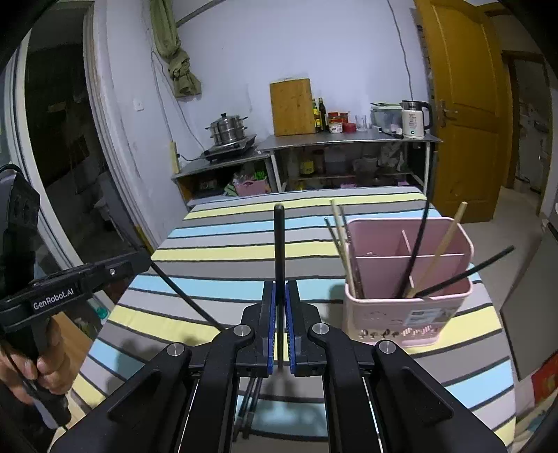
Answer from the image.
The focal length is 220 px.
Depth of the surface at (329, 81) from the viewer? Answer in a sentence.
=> The depth at the surface at (329, 81) is 1.2 m.
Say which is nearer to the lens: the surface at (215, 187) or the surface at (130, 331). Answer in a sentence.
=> Of the surface at (215, 187) and the surface at (130, 331), the lower depth value goes to the surface at (130, 331).
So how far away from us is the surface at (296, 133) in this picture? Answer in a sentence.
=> From the lens, the surface at (296, 133) is about 1.5 m away.
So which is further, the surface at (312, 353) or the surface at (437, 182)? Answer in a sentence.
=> Comparing the surface at (437, 182) and the surface at (312, 353), the more distant object is the surface at (437, 182).
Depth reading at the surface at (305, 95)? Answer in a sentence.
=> The distance between the lens and the surface at (305, 95) is 1.3 m.
